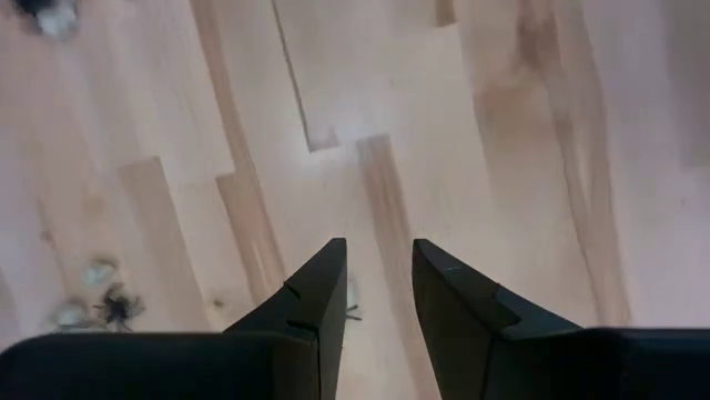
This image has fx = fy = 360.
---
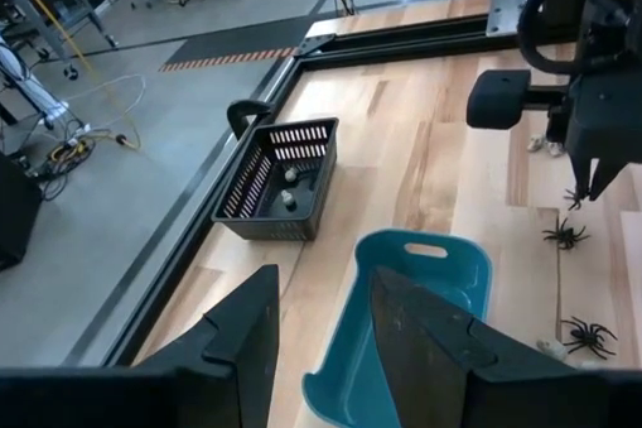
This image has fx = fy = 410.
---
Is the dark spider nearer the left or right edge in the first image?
Left.
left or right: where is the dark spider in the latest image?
Right.
